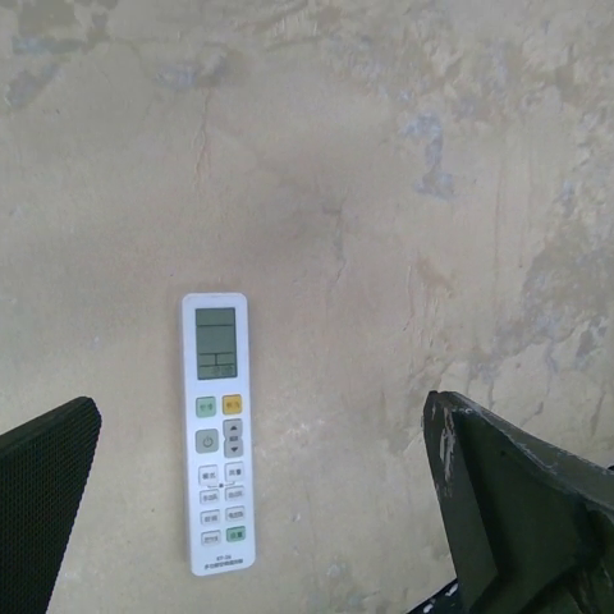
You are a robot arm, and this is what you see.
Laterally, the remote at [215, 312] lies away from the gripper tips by 1.4 inches to the left.
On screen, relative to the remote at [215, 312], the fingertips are lower.
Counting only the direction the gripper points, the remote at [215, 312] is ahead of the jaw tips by 4.5 inches.
